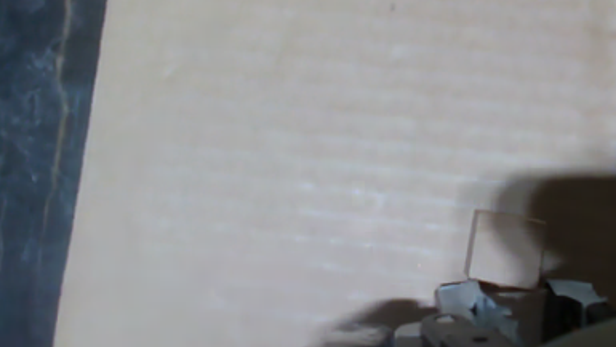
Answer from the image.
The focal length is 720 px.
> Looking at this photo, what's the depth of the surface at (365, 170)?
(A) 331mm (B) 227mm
B
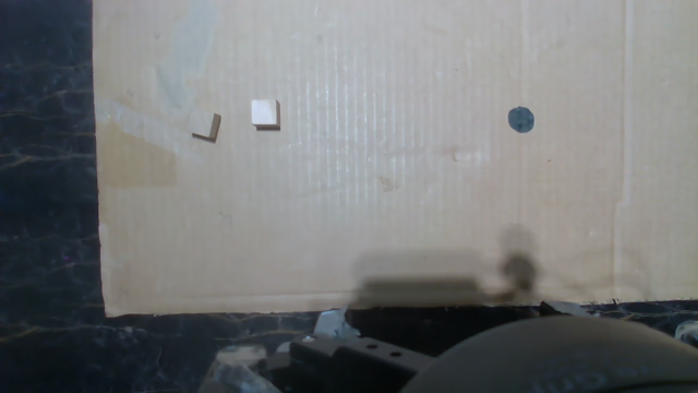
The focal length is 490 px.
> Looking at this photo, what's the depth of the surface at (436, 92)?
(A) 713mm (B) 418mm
B
